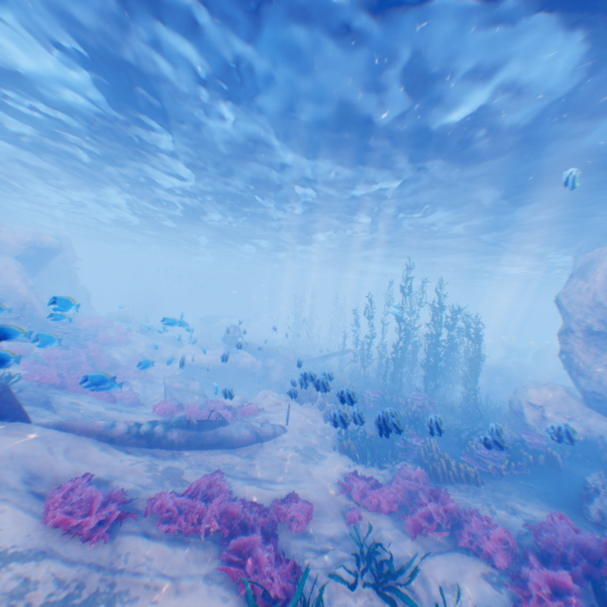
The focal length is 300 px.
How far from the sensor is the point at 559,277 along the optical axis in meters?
35.2

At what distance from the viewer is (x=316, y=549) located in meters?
6.89

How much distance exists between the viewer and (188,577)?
5.54 meters

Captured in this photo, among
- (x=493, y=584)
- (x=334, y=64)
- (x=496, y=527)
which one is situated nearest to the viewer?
(x=493, y=584)

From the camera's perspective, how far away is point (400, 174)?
50.3 ft

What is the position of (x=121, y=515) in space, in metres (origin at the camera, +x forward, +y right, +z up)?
(6.04, -3.62, -4.22)

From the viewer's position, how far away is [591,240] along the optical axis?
20047 mm

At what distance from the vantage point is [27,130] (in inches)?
610

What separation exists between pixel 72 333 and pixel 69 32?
634 inches

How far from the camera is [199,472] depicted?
348 inches

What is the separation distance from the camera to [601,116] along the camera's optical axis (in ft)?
32.4

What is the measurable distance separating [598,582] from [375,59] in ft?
42.7

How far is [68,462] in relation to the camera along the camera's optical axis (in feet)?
23.2

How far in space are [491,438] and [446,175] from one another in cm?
1232

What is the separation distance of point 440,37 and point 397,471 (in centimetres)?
1292

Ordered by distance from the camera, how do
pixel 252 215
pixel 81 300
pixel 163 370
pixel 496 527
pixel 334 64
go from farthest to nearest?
pixel 81 300
pixel 252 215
pixel 163 370
pixel 334 64
pixel 496 527

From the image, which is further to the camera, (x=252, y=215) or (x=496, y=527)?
(x=252, y=215)

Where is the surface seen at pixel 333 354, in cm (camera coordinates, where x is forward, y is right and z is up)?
(2605, 256, -435)

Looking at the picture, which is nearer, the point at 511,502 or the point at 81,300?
the point at 511,502

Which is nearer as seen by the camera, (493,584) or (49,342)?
(493,584)

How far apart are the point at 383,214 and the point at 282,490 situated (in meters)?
18.3

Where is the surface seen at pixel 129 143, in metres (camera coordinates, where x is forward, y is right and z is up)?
(15.60, -8.95, 8.22)

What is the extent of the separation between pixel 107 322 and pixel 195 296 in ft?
136
